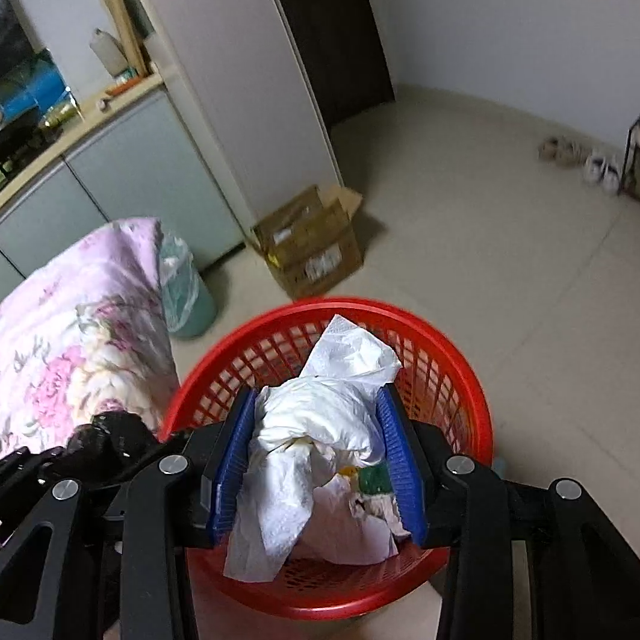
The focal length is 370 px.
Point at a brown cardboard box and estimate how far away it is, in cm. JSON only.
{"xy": [309, 248], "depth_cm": 104.8}
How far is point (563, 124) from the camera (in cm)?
129.8
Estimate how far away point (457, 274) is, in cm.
107.5
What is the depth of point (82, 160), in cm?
90.4
